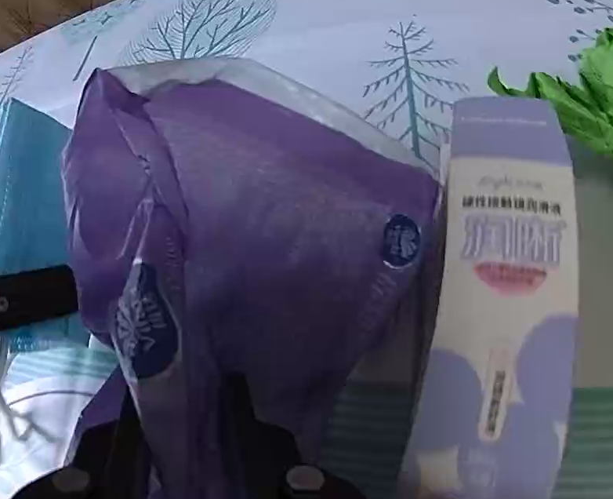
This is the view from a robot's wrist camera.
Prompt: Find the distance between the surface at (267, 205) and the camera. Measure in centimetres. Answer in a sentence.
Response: The range from the camera to the surface at (267, 205) is 10.4 cm.

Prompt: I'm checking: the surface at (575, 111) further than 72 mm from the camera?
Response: Yes

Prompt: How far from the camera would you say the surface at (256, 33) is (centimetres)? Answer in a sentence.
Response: Along the camera's viewing axis, the surface at (256, 33) is 21.8 cm out.

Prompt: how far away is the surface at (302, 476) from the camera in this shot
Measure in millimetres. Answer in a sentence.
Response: Looking through the camera, the surface at (302, 476) is about 78 mm away.

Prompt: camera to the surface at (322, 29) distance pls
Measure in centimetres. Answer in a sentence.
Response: Relative to the camera, the surface at (322, 29) sits at a depth of 20.5 cm.

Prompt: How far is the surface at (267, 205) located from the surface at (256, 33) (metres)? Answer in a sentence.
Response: The actual distance between the surface at (267, 205) and the surface at (256, 33) is close to 0.150 m.

